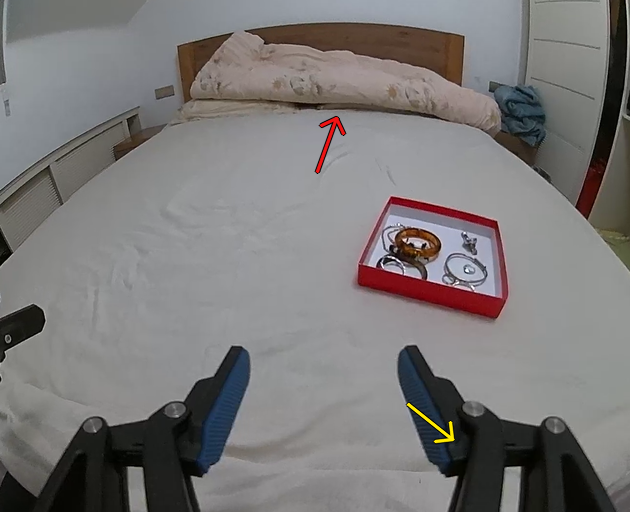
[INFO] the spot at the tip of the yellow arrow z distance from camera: 62 millimeters
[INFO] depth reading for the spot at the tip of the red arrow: 1189 millimeters
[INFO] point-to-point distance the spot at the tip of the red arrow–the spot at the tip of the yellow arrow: 1296 millimeters
